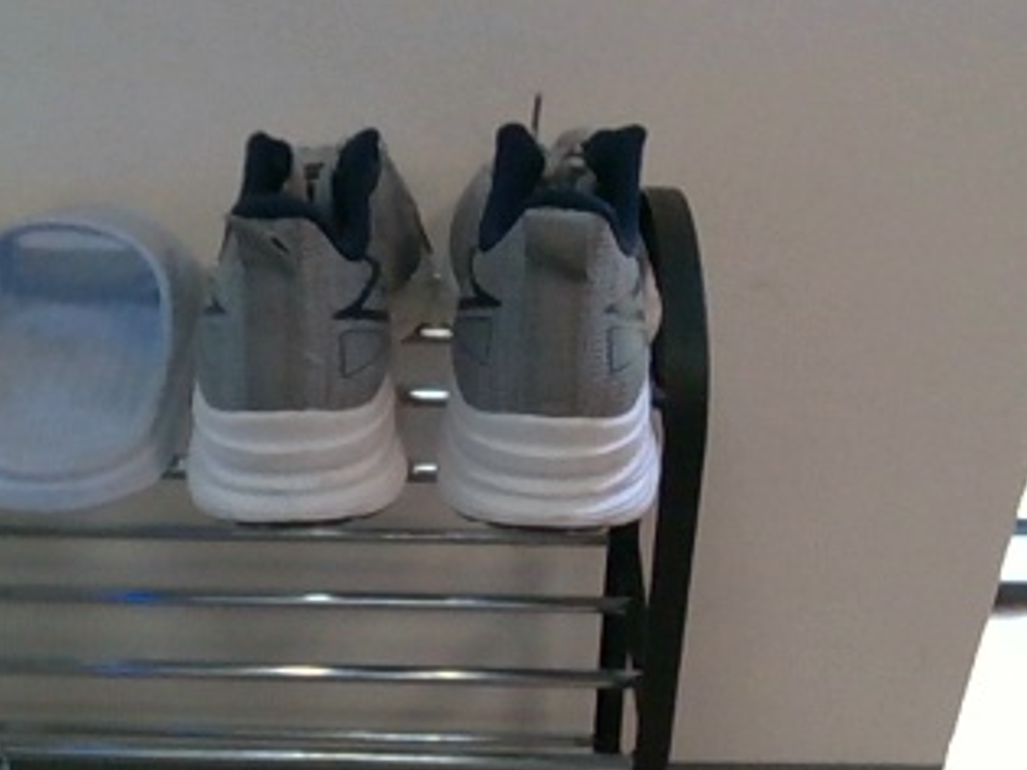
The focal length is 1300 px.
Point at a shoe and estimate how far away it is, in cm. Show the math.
Pixel: (546, 435)
Endpoints: (454, 326), (653, 326)
Size in the image = 653 - 454 = 199 px
Actual size ≈ 6.7 cm
Distance = focal length * actual size / size in the image = 1300 * 6.7 / 199 = 43.8 cm
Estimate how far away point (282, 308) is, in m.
0.445
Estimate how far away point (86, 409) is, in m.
0.471
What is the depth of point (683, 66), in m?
0.549
